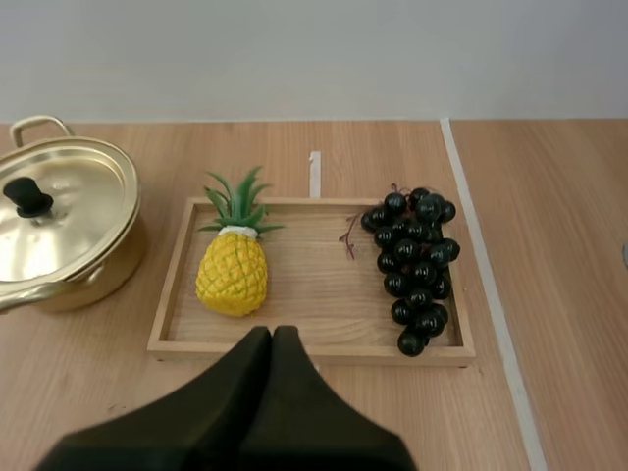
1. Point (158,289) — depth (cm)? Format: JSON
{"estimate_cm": 36.0}
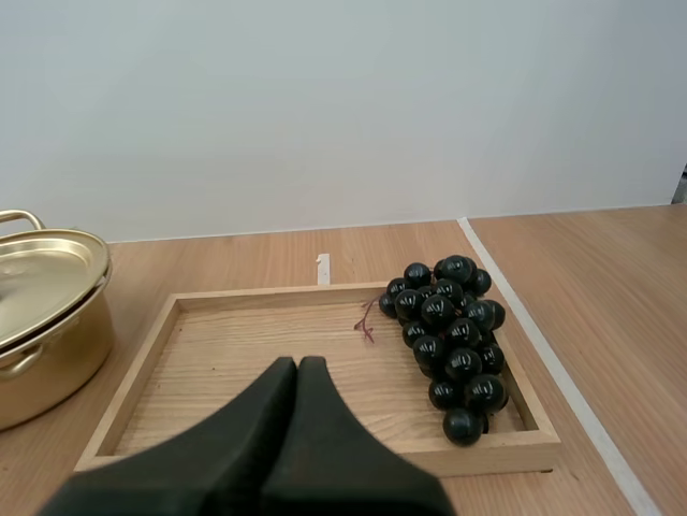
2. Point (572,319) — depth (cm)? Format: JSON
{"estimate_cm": 33.6}
